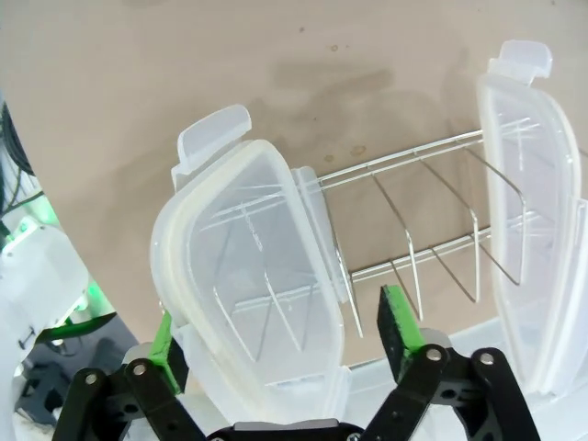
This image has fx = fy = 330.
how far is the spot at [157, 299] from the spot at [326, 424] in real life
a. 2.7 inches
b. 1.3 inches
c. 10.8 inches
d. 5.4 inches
c
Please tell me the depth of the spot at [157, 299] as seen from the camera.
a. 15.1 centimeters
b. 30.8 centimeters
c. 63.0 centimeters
b
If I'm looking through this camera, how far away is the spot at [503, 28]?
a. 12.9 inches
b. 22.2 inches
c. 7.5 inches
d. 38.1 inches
c
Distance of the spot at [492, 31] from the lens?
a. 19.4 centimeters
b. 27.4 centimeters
a
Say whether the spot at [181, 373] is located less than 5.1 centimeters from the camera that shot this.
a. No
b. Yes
a
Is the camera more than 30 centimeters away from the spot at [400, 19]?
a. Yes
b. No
b
